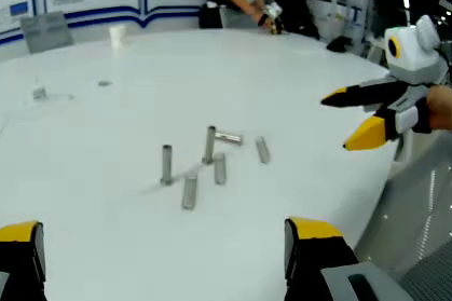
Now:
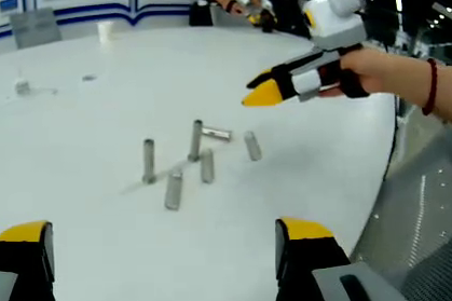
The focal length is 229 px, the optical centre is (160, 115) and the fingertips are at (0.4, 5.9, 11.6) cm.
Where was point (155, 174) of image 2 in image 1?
[172, 176]
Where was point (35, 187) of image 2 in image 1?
[55, 190]
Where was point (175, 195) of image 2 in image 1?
[191, 196]
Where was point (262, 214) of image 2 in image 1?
[271, 213]
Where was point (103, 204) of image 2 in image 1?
[123, 205]
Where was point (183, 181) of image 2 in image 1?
[198, 183]
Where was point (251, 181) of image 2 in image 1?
[261, 183]
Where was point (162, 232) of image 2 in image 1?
[176, 232]
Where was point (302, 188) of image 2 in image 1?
[309, 189]
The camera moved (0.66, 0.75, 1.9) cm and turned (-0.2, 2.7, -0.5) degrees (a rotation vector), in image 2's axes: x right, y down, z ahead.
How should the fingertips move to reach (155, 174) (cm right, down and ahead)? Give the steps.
In image 1: (172, 176)
Lens distortion: small
Corrected for the turn = (172, 176) rotated by (0.2, -2.7, 0.5) degrees = (161, 175)
Shift in x = 161 - 155 = 6 px, too small to triangulate
Depth ≈ 27.8 cm
Right of the camera ≈ -0.5 cm
Down from the camera ≈ 7.3 cm
From the fingertips = (right, down, depth) - fingertips = (-0.5, 7.3, 27.8) - (0.4, 5.9, 11.6) = (-0.9, 1.4, 16.2) cm
Between the fingers? no
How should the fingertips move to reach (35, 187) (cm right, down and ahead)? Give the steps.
In image 1: (55, 190)
Lens distortion: too large to triangulate
Depth ≈ 24.5 cm
Right of the camera ≈ -15.6 cm
Down from the camera ≈ 8.9 cm
From the fingertips = (right, down, depth) - fingertips = (-15.6, 8.9, 24.5) - (0.4, 5.9, 11.6) = (-16.0, 3.0, 12.9) cm
Between the fingers? no
